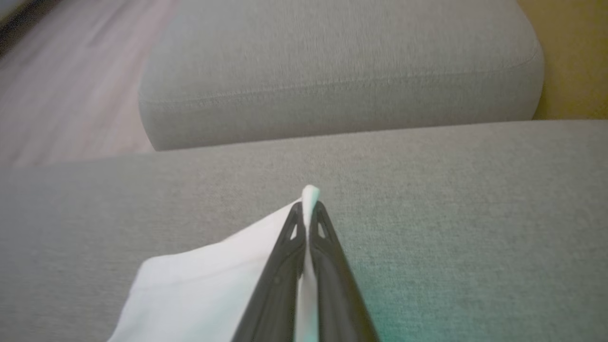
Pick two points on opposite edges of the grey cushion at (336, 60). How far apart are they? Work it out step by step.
Actual size ≈ 52.0 cm
Opposite edges: (143, 77), (538, 44)
Size in the image = √((538 - 143)² + (77 - 44)²) = 396 px
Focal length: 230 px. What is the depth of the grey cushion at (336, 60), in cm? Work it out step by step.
Depth = focal length · actual size / size in the image = 230 · 52.0 / 396 = 30.2 cm
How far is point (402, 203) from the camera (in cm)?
15.4
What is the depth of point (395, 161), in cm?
17.5
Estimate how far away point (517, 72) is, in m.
0.260
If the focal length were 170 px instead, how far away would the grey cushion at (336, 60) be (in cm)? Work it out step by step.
Depth = focal length · actual size / size in the image = 170 · 52.0 / 396 = 22.3 cm
